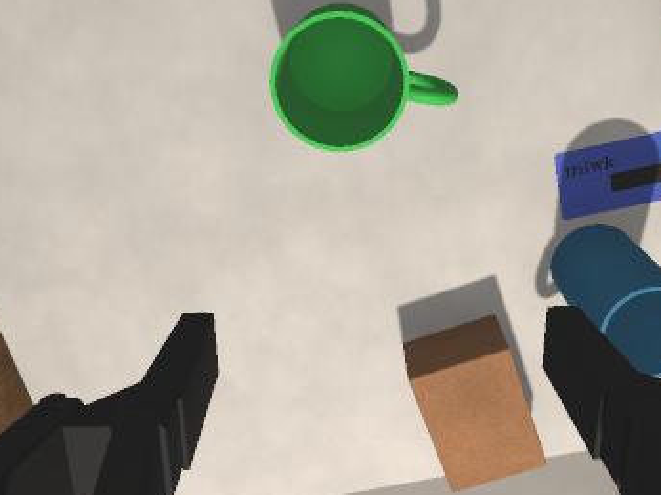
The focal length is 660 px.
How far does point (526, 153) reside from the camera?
48.6 centimetres

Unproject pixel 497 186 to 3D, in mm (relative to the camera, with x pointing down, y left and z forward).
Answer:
(-47, -127, 497)

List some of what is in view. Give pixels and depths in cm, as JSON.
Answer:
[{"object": "mug", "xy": [346, 79], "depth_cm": 46.4}, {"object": "box", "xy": [472, 404], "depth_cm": 51.0}, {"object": "card", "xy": [616, 174], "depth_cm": 49.0}]

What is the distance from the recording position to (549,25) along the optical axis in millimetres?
450

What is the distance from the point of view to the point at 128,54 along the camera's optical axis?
1.527 ft

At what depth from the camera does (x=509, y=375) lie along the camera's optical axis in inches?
19.68

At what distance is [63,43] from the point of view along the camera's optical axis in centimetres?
46.3

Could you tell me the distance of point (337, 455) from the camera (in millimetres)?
598

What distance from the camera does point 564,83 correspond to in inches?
18.31

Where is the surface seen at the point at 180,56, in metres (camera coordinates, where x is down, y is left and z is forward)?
(-0.135, 0.106, 0.465)

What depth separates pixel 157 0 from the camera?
45.0 centimetres
